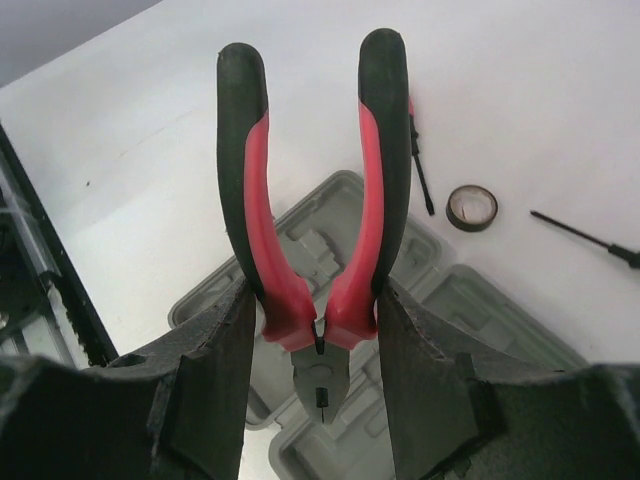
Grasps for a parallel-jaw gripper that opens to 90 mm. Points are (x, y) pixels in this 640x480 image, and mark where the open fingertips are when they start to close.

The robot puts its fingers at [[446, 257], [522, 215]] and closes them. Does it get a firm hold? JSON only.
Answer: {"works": false, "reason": "slips"}

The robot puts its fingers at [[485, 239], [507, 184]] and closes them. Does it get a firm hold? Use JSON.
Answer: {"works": false, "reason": "slips"}

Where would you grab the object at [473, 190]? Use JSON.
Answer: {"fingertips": [[436, 197], [506, 223]]}

